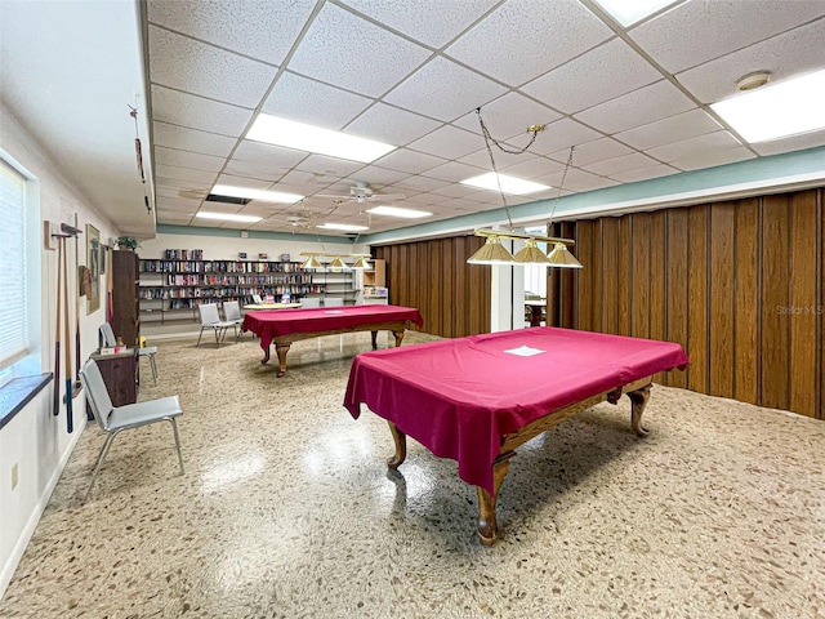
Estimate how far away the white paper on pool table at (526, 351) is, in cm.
308.6
